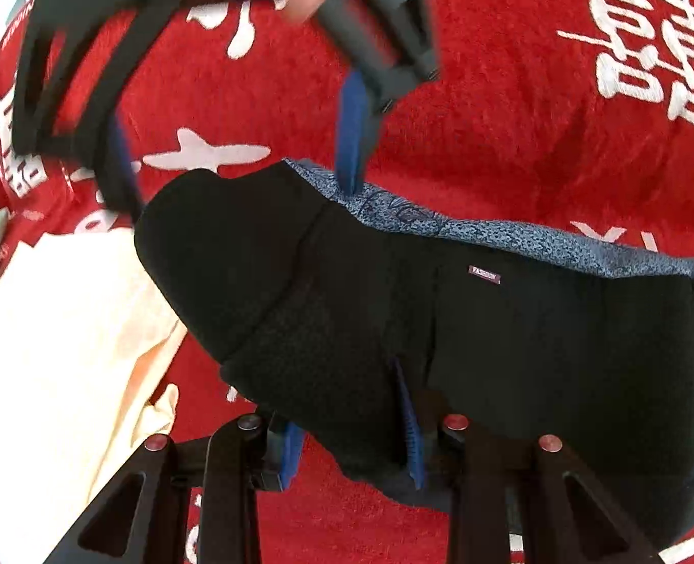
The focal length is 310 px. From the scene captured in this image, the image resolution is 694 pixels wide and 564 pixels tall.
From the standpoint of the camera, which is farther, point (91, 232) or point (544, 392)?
point (91, 232)

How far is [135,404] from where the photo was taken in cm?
22.5

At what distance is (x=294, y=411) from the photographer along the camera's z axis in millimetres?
82

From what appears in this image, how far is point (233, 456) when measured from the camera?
6.5 cm

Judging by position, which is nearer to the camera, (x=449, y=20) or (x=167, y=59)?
(x=449, y=20)

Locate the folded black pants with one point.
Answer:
(453, 321)

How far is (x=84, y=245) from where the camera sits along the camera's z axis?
0.41 m

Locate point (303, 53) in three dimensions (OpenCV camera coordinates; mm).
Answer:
(-42, -217, 239)

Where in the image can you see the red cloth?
(529,112)

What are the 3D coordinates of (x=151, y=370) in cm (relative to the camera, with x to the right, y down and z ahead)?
(-18.2, 8.2, 24.4)

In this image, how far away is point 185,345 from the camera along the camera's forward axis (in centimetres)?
26.0

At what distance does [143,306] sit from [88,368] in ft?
0.35

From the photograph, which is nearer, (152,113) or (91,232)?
(152,113)

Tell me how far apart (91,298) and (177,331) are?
20.0 cm

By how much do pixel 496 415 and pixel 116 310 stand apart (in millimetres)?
394

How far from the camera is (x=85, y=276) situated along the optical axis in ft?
1.17

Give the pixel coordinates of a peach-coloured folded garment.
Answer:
[59,341]

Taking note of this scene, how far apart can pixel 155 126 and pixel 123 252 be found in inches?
7.23

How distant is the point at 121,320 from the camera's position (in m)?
0.29

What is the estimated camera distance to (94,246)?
402 millimetres
